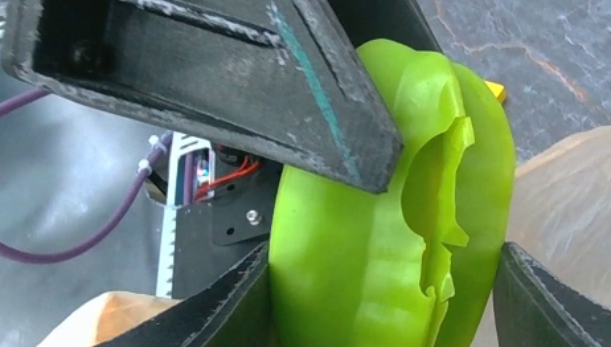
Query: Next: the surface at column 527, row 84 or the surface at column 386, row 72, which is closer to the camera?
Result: The surface at column 386, row 72, it seems.
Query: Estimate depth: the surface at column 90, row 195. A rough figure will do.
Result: It's 522 mm away.
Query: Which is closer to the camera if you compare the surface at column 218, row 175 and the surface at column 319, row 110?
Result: The nearer one is the surface at column 319, row 110.
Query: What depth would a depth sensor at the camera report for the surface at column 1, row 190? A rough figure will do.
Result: Estimated at 577 mm.
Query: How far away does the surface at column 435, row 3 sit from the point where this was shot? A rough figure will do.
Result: Around 498 mm.
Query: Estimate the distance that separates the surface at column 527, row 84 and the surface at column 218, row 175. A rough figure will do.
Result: Somewhere around 245 mm.
